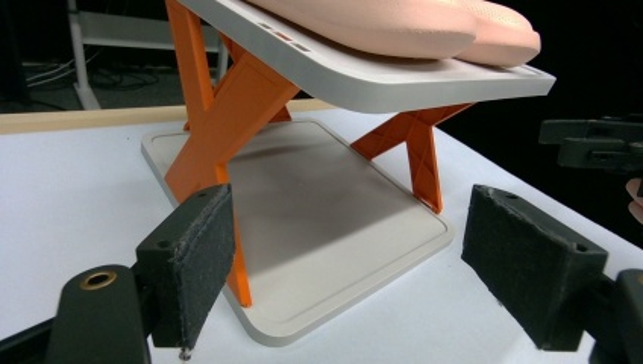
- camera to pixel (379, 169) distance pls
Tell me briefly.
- 0.399 meters from the camera.
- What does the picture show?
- A small rack with orange legs stands on a white table, with pink footwear on top and black gripper jaws in front.
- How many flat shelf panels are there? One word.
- Two
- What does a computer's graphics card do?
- It processes and renders the images shown on the display.
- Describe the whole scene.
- A two-level rack with pale grey shelves and orange supports sits on a white table, holding pink footwear on its upper shelf. Two dark gripper jaws with rough black pads reach in from the left and right. The background is dark, with a pale metal frame and some cables at the upper left.
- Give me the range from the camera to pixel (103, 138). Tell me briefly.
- About 0.331 meters.
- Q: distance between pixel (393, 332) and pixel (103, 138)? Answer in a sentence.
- My estimate is 0.326 meters.
